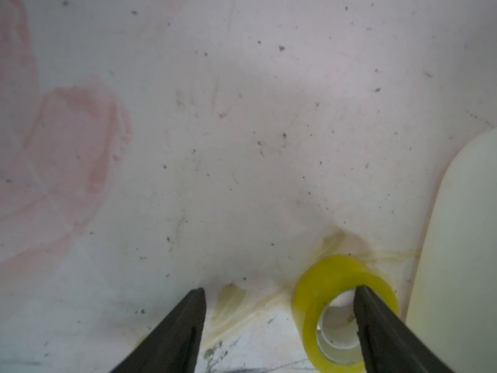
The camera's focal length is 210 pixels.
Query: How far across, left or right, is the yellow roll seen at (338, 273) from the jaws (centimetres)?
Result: right 2.8 centimetres
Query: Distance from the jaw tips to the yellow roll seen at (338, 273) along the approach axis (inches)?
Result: 0.3 inches
